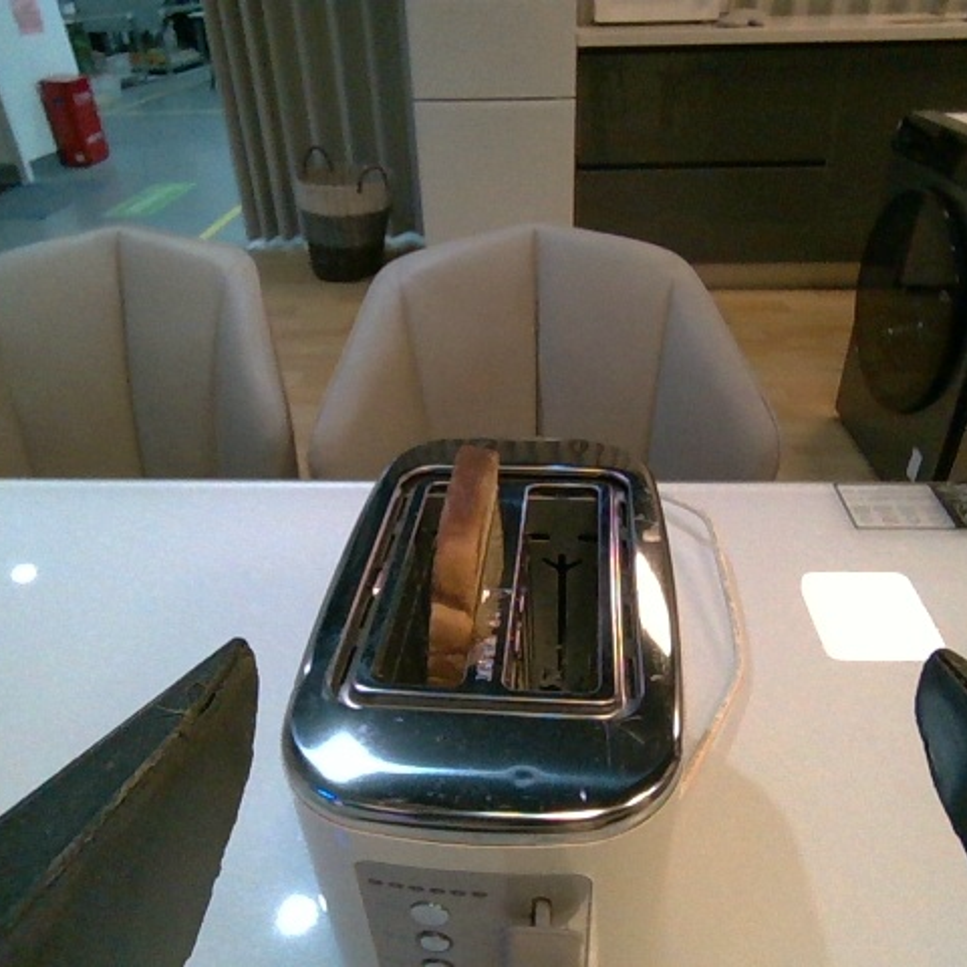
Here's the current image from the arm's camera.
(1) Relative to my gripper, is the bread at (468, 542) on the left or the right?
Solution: Left
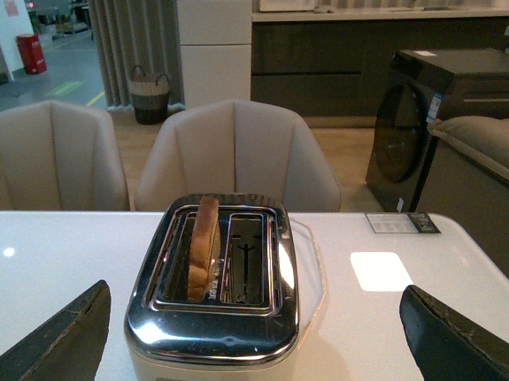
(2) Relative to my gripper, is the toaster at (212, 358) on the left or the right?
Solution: Left
